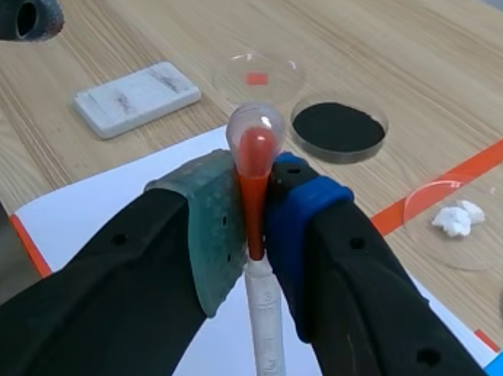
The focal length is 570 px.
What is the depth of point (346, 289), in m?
0.08
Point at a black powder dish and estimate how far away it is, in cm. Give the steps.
Pixel: (340, 130)
Opposite edges: (292, 128), (387, 128)
Span in pixels = 387 - 292 = 95 px
Physical span: about 8.9 cm
Depth = focal length * physical span / span in pixels = 570 * 8.9 / 95 = 53.4 cm
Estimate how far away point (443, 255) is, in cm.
43.3
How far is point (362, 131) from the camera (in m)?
0.53
